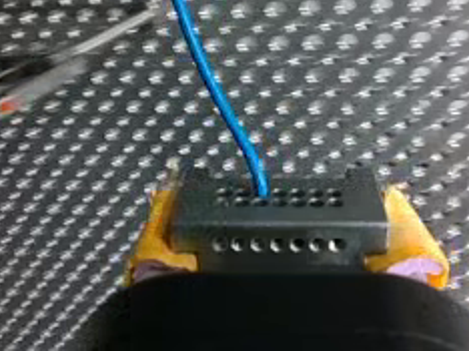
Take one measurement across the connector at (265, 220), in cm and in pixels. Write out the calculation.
Real size: about 4.3 cm
Opposite edges: (171, 220), (385, 220)
Apparent size = 385 - 171 = 214 px
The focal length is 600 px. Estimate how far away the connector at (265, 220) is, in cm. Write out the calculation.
Depth = focal length * real size / apparent size = 600 * 4.3 / 214 = 12.1 cm
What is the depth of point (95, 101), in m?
0.40
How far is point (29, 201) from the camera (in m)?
0.45
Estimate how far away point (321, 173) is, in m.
0.38
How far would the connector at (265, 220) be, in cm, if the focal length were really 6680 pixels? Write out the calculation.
Depth = focal length * real size / apparent size = 6680 * 4.3 / 214 = 134.2 cm
